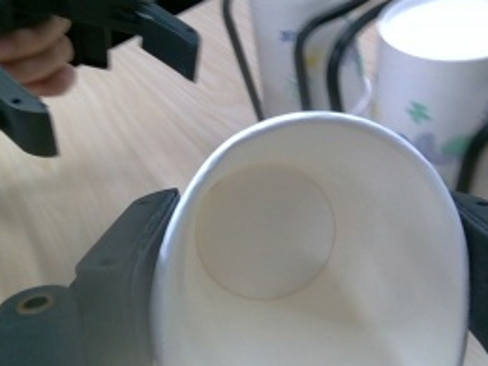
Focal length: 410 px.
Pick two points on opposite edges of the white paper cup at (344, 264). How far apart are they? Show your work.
Real size ≈ 5.9 cm
Opposite edges: (158, 264), (466, 264)
Size in the image = 466 - 158 = 308 px
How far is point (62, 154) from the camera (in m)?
0.388
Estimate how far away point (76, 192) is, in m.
0.347
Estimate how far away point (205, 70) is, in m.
0.427
